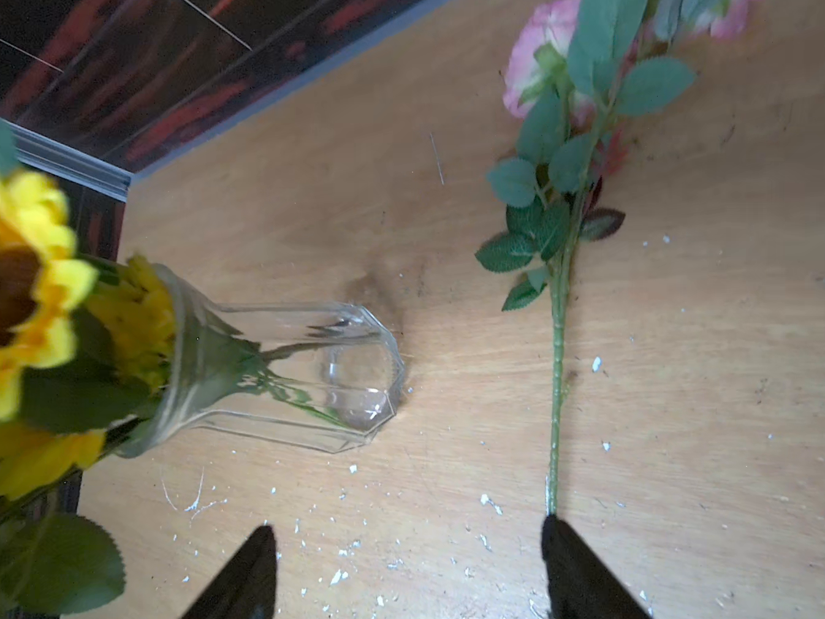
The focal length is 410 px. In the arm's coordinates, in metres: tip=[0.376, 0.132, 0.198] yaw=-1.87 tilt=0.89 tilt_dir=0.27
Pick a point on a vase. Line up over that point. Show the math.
Vase: pixel (247, 353)
Going straight down, the gripper lands at: (579, 473)
Gap right in the image ≈ -0.146 m
Gap up in the image ≈ 0.062 m
Image right, in the arm's axes = (cos(yaw), sin(yaw)) = (cos(-1.87), sin(-1.87)) = (-0.295, -0.956)
Image up, in the arm's axes = (-sin(yaw), cos(yaw)) = (0.956, -0.295)
Move = gap right × image right + gap up × image up = -0.146 × (-0.295, -0.956) + 0.062 × (0.956, -0.295) = (0.102, 0.121) m
Goal = tip + move = (0.376, 0.132) + (0.102, 0.121) = (0.478, 0.253) m
Length of the move = √(0.102² + 0.121²) = 0.158 m
Lined up before moving (within 0.02 m)? 0.158 ≥ 0.02, so no
